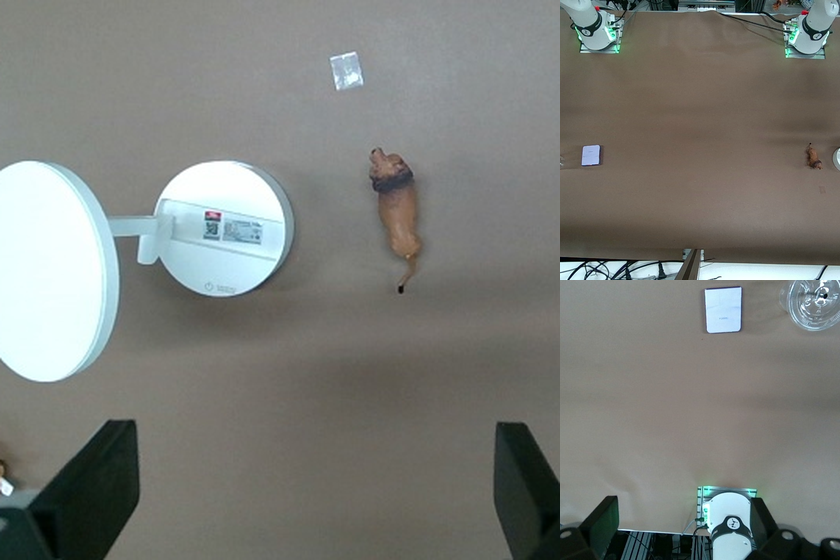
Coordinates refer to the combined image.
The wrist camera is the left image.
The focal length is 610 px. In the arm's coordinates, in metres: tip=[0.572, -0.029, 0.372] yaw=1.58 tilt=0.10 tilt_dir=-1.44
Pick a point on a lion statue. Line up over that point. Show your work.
Lion statue: pixel (397, 209)
Where the gripper would land: (387, 234)
Error right in the picture ≈ 0.011 m
Error up in the picture ≈ 0.028 m
Picture right, in the arm's axes = (cos(yaw), sin(yaw)) = (cos(1.58), sin(1.58)) = (-0.009, 1.000)
Picture up, in the arm's axes = (-sin(yaw), cos(yaw)) = (-1.000, -0.009)
Move = error right × picture right + error up × picture up = 0.011 × (-0.009, 1.000) + 0.028 × (-1.000, -0.009) = (-0.028, 0.011) m
New position = tip + move = (0.572, -0.029) + (-0.028, 0.011) = (0.544, -0.018) m
Distance to move = √((-0.028)² + 0.011²) = 0.030 m
Lined up before the move (within 0.02 m)? 0.030 ≥ 0.02, so no
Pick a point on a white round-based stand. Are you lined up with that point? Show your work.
White round-based stand: pixel (224, 229)
Where the gripper would land: (387, 234)
Error right in the picture ≈ -0.141 m
Error up in the picture ≈ 0.008 m
Picture right, in the arm's axes = (cos(yaw), sin(yaw)) = (cos(1.58), sin(1.58)) = (-0.009, 1.000)
Picture up, in the arm's axes = (-sin(yaw), cos(yaw)) = (-1.000, -0.009)
Move = error right × picture right + error up × picture up = -0.141 × (-0.009, 1.000) + 0.008 × (-1.000, -0.009) = (-0.007, -0.141) m
New position = tip + move = (0.572, -0.029) + (-0.007, -0.141) = (0.565, -0.170) m
Distance to move = √((-0.007)² + (-0.141)²) = 0.141 m
Lined up (within 0.02 m)? 0.141 ≥ 0.02, so no
